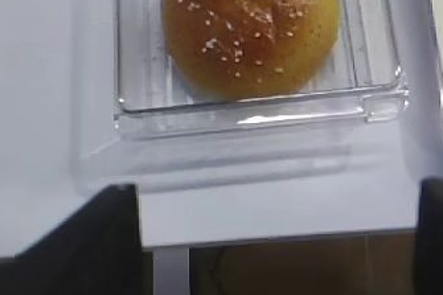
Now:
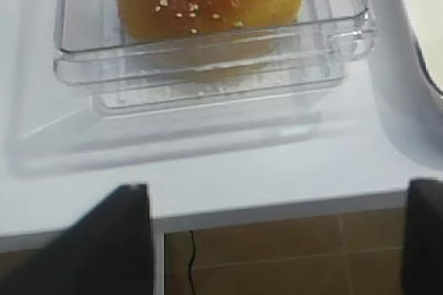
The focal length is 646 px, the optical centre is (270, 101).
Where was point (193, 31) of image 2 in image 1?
[237, 74]
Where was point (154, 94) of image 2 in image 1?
[199, 119]
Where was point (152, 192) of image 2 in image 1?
[200, 217]
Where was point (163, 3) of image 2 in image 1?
[209, 45]
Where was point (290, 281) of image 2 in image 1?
hidden
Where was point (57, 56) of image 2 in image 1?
[118, 111]
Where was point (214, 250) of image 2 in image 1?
hidden
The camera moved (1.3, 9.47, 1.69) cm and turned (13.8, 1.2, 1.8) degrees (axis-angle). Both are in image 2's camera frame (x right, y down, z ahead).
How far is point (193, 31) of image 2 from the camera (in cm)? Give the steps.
In image 1: (237, 74)
Lens distortion: small
Corrected for the turn = (237, 74) rotated by (-13.8, -1.2, -1.8) degrees = (224, 233)
Parallax in y = 233 - 31 = 202 px
Pixels from centre = 233 - 101 = 132 px
Depth = (focal length · move down - pixels from centre · move ahead) / parallax = (646 · 9.47 - 132 · 1.69) / 202 = (6117.62 - 223.08) / 202 = 5894.54 / 202 = 29.2 cm
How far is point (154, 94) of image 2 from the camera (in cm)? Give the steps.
In image 1: (199, 119)
Lens distortion: small
Corrected for the turn = (199, 119) rotated by (-13.8, -1.2, -1.8) degrees = (185, 282)
Parallax in y = 282 - 94 = 188 px
Pixels from centre = 282 - 101 = 181 px
Depth = (focal length · move down - pixels from centre · move ahead) / parallax = (646 · 9.47 - 181 · 1.69) / 188 = (6117.62 - 305.89) / 188 = 5811.73 / 188 = 30.9 cm
